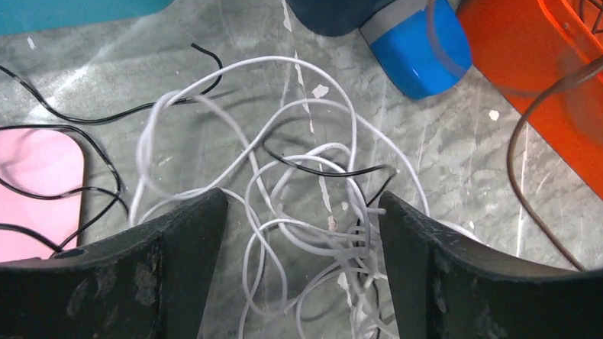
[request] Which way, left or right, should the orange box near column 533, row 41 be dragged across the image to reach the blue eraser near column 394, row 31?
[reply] left
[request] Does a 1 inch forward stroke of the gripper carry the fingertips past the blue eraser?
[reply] no
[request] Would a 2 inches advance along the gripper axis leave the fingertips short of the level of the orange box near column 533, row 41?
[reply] yes
